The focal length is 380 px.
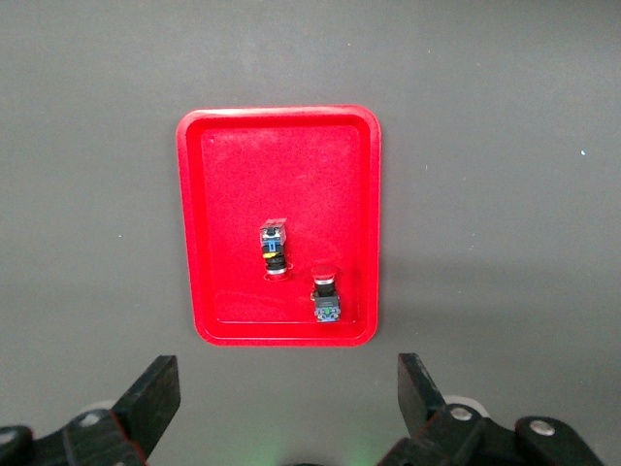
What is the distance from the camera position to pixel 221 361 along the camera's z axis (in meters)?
0.588

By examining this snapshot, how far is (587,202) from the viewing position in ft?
1.678

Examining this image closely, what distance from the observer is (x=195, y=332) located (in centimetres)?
57.9

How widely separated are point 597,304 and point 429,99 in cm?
38.5

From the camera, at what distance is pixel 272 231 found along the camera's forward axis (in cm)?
50.8

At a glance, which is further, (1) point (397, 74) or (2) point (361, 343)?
(2) point (361, 343)

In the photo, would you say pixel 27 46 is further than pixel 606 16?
Yes

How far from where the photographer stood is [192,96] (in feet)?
1.644

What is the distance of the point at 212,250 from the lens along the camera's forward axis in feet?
1.800

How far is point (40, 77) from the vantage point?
50.3 cm

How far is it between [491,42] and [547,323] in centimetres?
40.2

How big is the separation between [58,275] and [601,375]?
83.7 centimetres

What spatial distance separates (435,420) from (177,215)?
1.633 feet

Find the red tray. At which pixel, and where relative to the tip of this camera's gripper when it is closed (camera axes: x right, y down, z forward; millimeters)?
[224,195], offset (-115, -121, 365)

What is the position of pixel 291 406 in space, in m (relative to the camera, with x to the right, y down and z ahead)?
(-0.035, 0.271, 0.600)

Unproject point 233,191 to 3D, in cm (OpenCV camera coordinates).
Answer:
(-11.2, -6.4, 52.8)

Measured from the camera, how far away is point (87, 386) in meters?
0.607

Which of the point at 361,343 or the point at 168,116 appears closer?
the point at 168,116
